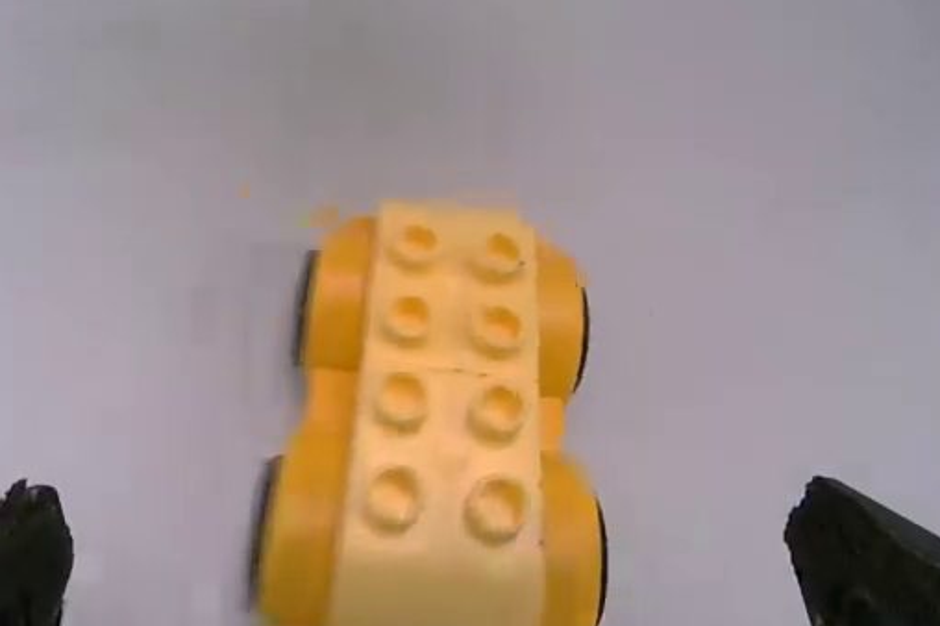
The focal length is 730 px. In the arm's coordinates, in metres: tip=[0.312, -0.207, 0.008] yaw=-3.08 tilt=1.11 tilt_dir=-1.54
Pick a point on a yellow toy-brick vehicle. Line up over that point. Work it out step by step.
Yellow toy-brick vehicle: pixel (448, 445)
Going straight down, the gripper lands at: (412, 553)
Offset right in the picture ≈ 0.006 m
Offset up in the picture ≈ 0.017 m
Picture right, in the arm's axes = (cos(yaw), sin(yaw)) = (cos(-3.08), sin(-3.08)) = (-0.998, -0.062)
Picture up, in the arm's axes = (-sin(yaw), cos(yaw)) = (0.062, -0.998)
Move = offset right · picture right + offset up · picture up = 0.006 · (-0.998, -0.062) + 0.017 · (0.062, -0.998) = (-0.005, -0.017) m
New position = tip + move = (0.312, -0.207) + (-0.005, -0.017) = (0.307, -0.224) m
Distance to move = √((-0.005)² + (-0.017)²) = 0.018 m
Lined up to begin with (within 0.02 m)? 0.018 < 0.02, so yes
